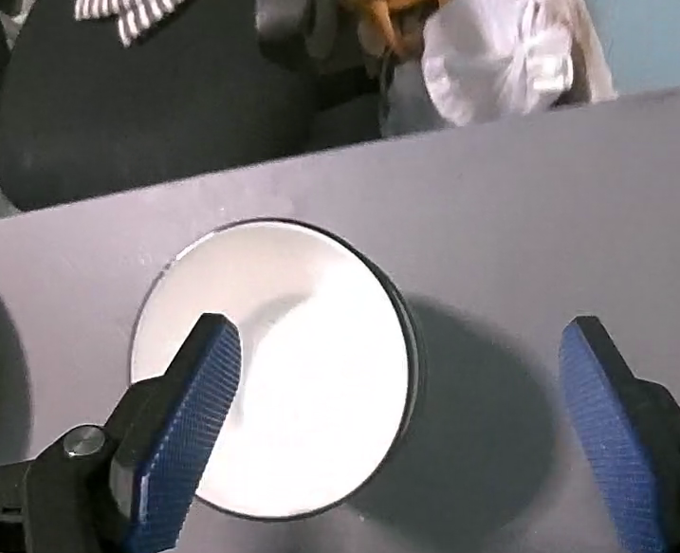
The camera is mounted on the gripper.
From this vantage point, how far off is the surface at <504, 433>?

27.2 cm

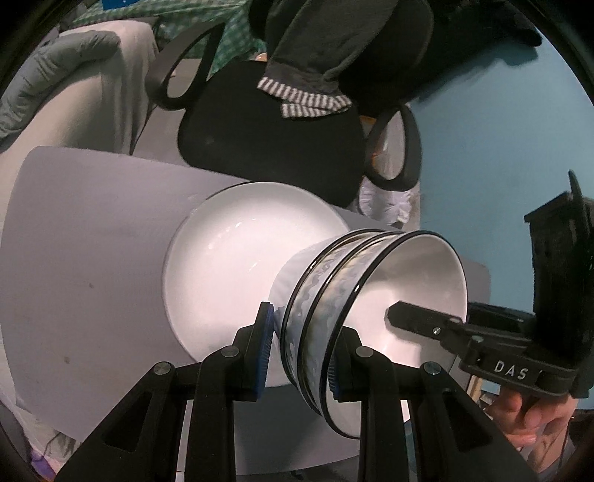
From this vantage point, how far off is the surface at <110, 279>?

15.7 cm

